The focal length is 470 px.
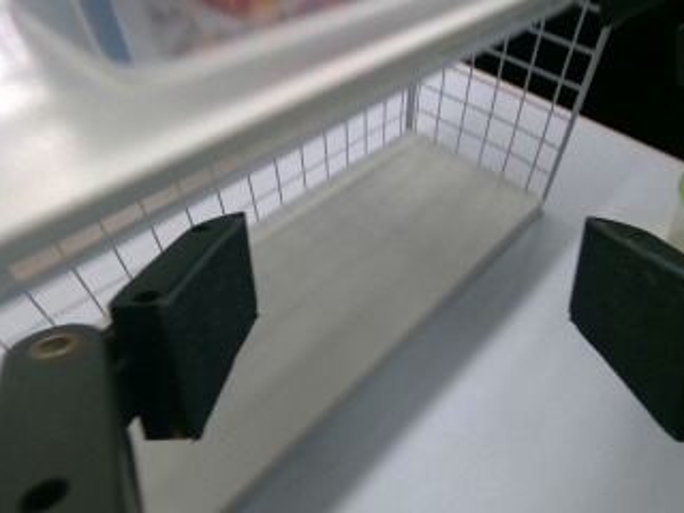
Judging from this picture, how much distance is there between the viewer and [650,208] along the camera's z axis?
391mm

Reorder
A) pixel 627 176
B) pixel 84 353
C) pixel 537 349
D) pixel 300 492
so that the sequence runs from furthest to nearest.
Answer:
pixel 627 176 → pixel 537 349 → pixel 300 492 → pixel 84 353

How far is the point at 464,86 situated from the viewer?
527 millimetres

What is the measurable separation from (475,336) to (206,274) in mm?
257

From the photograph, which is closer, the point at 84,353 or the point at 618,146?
the point at 84,353

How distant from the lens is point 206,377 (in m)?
0.088

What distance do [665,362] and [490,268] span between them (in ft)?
0.930

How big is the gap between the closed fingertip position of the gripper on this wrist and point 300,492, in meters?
0.194

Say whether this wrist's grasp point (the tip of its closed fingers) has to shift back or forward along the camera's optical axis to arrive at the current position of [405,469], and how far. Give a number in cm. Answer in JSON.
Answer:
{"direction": "forward", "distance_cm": 14.7}

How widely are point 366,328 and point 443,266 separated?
0.252 ft

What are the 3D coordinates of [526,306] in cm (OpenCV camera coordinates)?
(13.4, 3.7, 32.6)

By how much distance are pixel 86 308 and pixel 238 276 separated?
0.278 metres

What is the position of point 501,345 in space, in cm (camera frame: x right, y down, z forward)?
(10.8, 6.0, 30.7)

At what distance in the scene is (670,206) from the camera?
1.290ft

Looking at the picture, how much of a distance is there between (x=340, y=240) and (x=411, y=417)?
0.141 m

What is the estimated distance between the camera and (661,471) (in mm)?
249

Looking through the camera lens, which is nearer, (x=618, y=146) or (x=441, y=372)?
(x=441, y=372)

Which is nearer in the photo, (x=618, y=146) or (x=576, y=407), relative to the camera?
(x=576, y=407)

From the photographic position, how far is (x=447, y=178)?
40.0 cm

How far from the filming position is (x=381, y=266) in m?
0.336

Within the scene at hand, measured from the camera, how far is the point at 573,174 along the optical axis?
1.387 feet

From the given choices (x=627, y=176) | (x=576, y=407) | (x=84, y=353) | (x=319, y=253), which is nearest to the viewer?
(x=84, y=353)

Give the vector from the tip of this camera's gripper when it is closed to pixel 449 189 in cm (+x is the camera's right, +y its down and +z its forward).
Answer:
(7.3, -5.9, 27.9)

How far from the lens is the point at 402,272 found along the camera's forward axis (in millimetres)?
331

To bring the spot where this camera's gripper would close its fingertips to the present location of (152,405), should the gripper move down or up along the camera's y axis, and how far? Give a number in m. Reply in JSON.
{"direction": "down", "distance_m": 0.023}

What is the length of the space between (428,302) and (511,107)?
0.302 metres

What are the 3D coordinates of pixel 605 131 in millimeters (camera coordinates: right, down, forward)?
(283, -134, 472)
